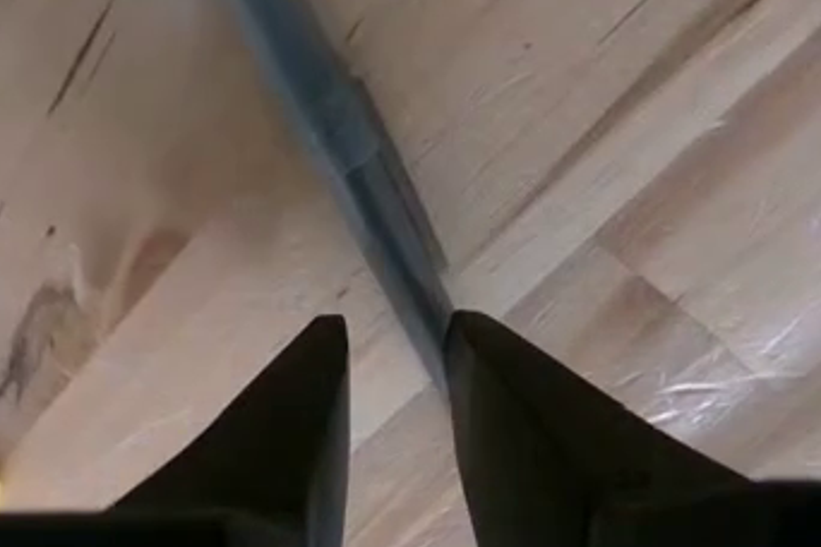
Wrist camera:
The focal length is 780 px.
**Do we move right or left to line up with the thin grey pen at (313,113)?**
left

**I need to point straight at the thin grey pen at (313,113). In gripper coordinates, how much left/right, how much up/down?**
left by 1.2 cm; up by 3.1 cm

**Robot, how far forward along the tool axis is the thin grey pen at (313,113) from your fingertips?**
0.6 cm

